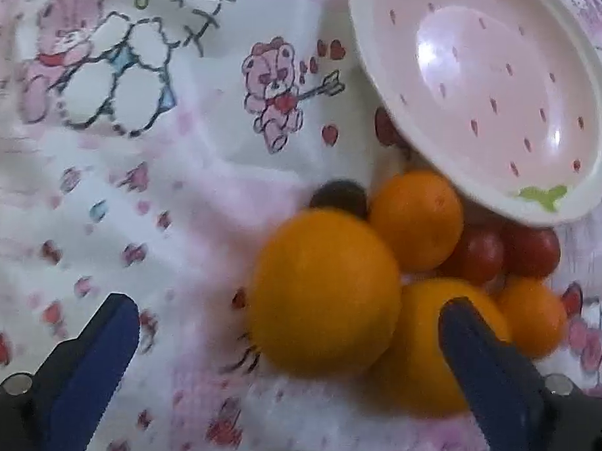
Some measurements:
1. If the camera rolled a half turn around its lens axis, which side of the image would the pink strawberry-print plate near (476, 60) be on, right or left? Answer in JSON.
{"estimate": "left"}
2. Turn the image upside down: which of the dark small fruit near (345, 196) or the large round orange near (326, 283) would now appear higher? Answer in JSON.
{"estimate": "the large round orange"}
